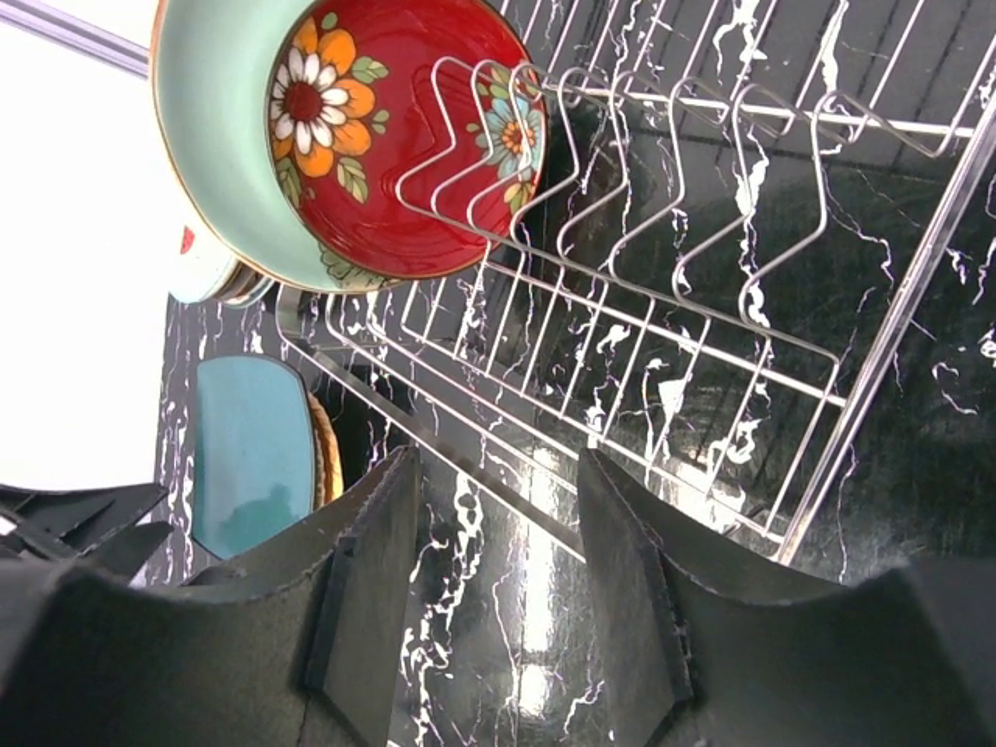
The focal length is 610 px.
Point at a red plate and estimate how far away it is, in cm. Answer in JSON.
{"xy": [354, 115], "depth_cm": 32.6}
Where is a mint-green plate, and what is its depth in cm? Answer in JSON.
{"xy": [212, 50], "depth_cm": 28.0}
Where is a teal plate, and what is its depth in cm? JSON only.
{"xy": [254, 452], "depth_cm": 50.7}
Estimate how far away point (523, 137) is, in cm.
36.2
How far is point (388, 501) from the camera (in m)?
0.110
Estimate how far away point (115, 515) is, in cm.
45.6
